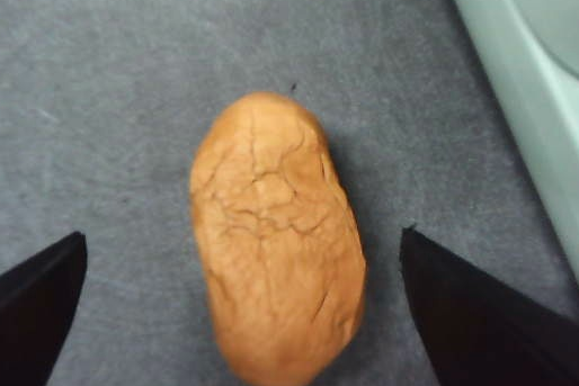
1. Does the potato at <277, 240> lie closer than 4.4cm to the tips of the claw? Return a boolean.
True
